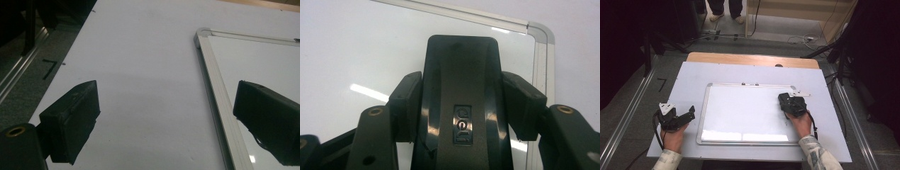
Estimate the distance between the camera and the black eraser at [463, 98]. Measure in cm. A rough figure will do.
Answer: Approximately 8 cm.
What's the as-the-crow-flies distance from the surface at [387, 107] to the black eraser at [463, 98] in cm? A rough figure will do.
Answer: Around 4 cm, point to point.
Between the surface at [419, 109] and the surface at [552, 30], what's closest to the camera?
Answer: The surface at [419, 109], I think.
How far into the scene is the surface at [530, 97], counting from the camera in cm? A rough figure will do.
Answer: Close to 7 cm.
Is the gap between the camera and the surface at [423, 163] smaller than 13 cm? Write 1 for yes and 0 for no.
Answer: 1
